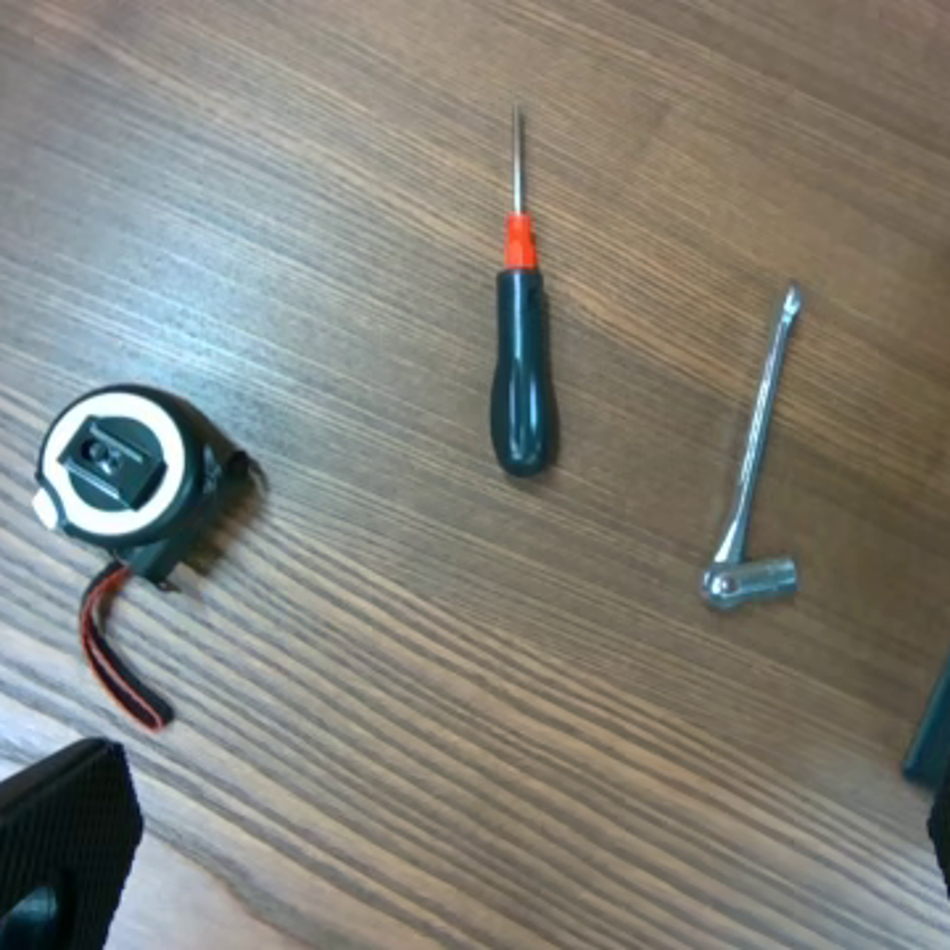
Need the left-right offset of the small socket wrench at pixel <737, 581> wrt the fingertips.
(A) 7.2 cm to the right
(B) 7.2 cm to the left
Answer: A
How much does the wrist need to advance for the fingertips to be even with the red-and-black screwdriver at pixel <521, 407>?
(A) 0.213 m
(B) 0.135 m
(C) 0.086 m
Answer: A
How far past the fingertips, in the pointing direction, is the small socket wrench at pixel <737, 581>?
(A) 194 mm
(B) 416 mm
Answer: A
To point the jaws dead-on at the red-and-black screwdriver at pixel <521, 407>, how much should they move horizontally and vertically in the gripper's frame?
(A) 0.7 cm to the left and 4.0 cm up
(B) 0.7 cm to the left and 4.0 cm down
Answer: B
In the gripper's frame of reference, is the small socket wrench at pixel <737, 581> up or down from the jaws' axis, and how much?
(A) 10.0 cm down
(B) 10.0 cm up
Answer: A
